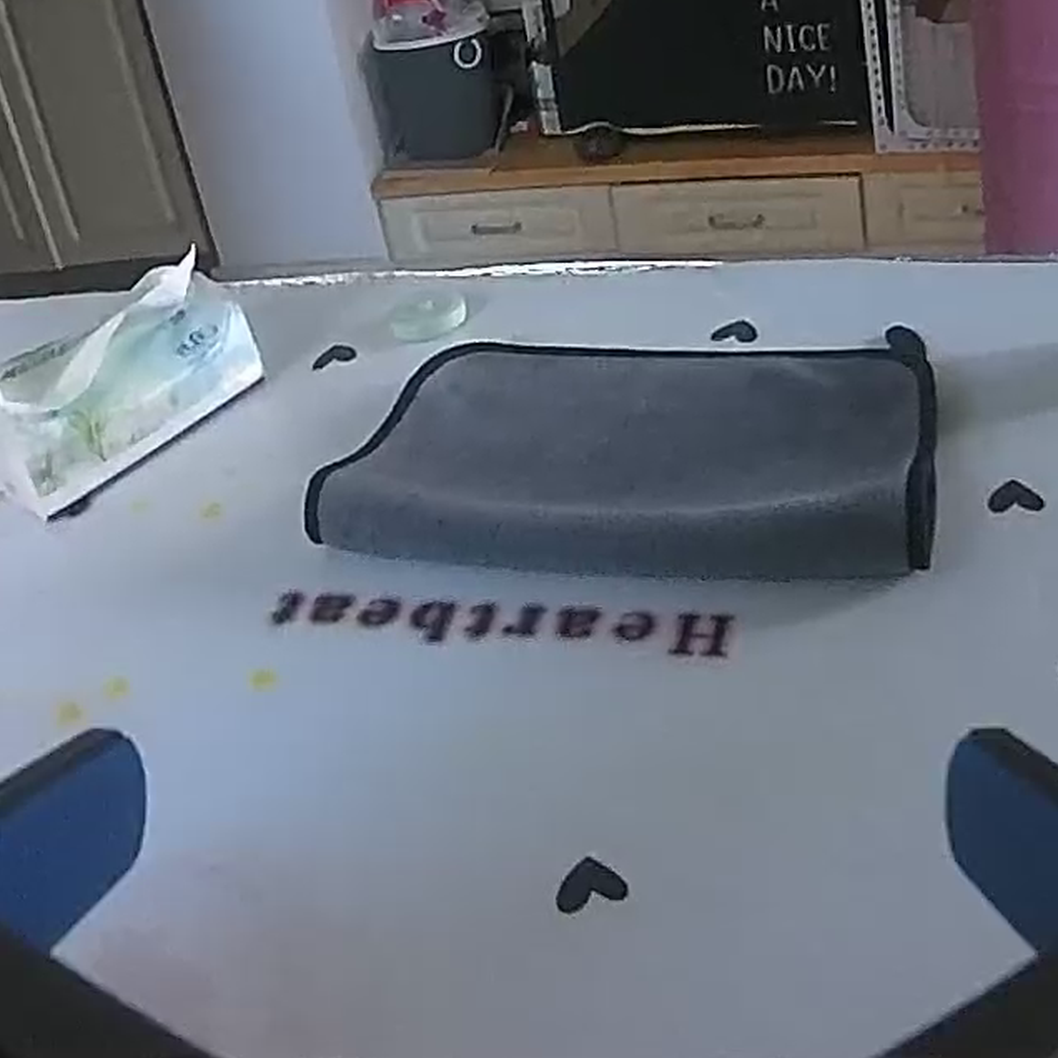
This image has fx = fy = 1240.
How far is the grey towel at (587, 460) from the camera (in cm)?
61.1
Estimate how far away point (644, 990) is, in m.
0.378
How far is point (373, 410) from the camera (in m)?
0.729
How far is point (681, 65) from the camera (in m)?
2.278
